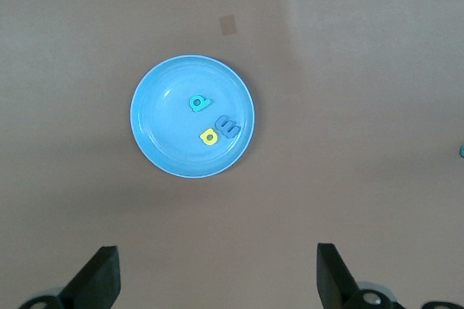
Seen from the camera, the blue plate lies at a depth of fifty-five centimetres.
To fit around the blue plate, the fingers should spread twenty centimetres.
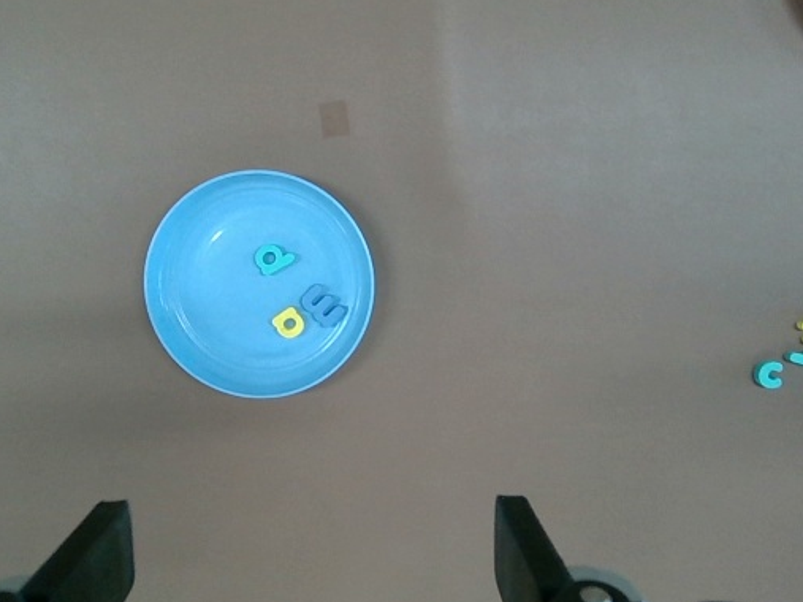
Seen from the camera, the blue plate lies at a depth of fifty-five centimetres.
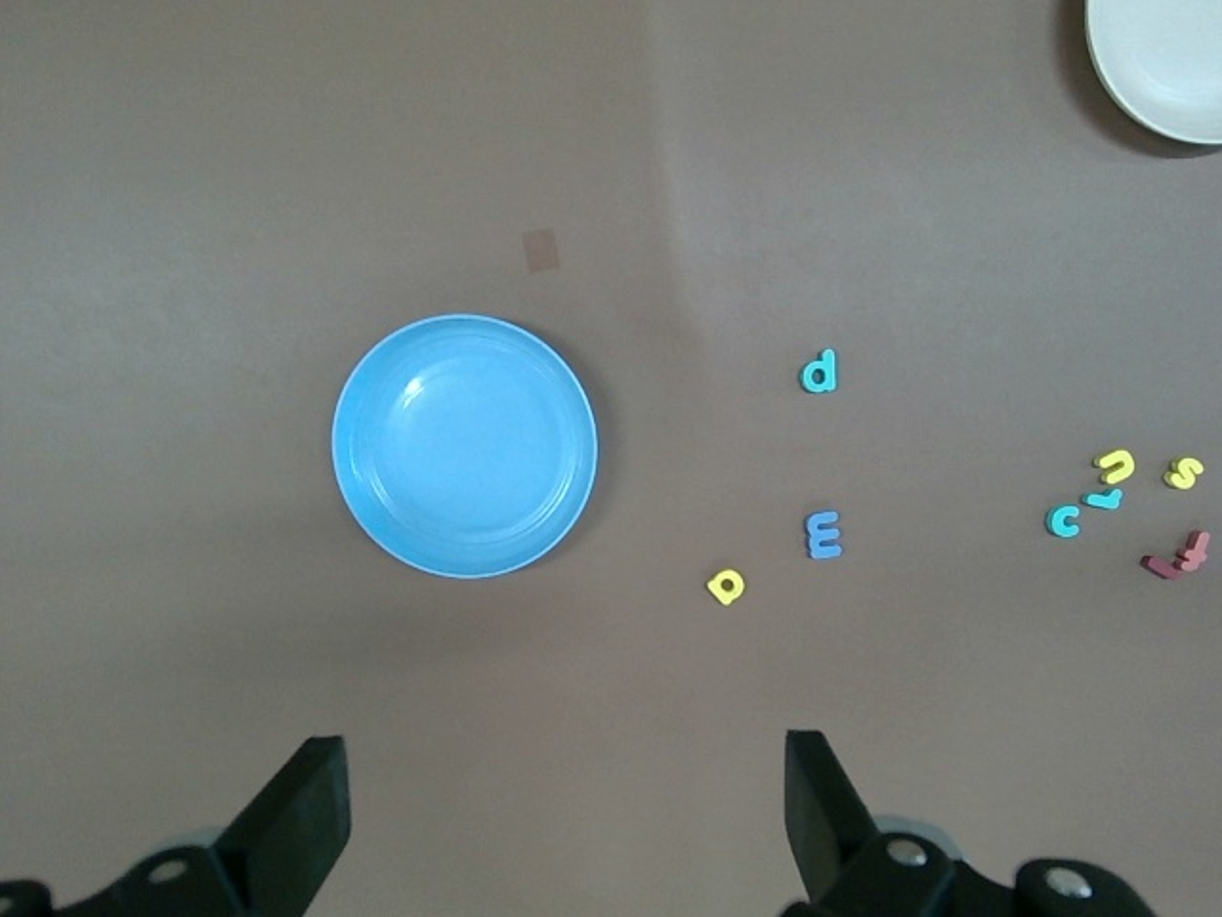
Seen from the camera, the blue plate lies at a depth of fifty-seven centimetres.
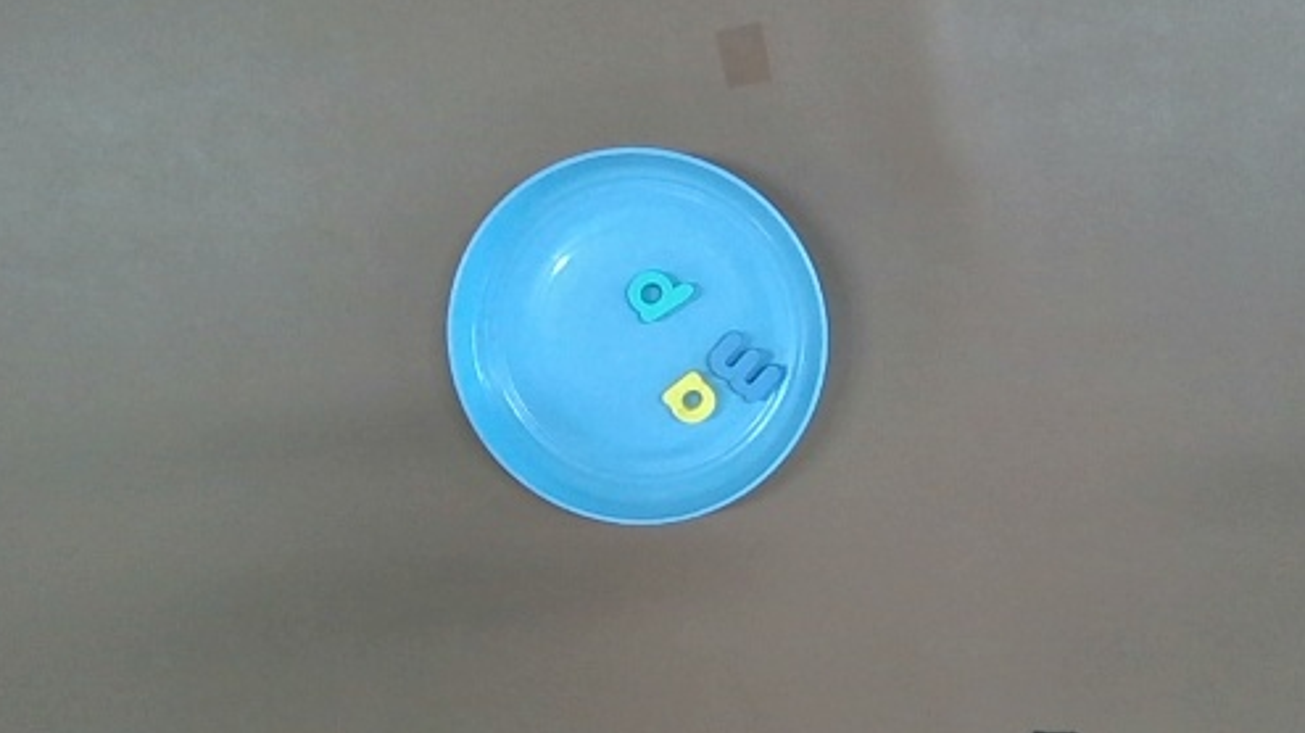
Seen from the camera, the blue plate lies at a depth of fifty-five centimetres.
